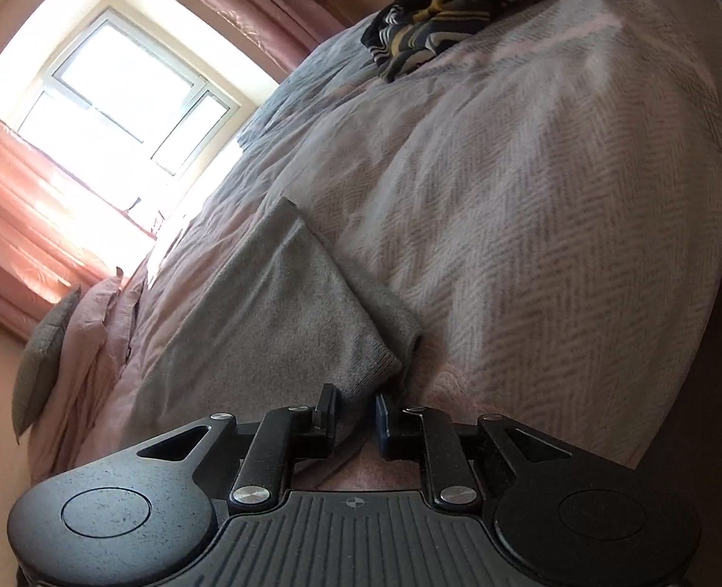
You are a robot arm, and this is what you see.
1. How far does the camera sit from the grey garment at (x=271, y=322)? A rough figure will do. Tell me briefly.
The depth of the grey garment at (x=271, y=322) is 21 cm.
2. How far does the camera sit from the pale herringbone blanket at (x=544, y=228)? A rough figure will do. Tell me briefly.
The depth of the pale herringbone blanket at (x=544, y=228) is 13 cm.
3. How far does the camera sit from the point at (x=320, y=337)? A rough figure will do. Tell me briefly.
The depth of the point at (x=320, y=337) is 17 cm.
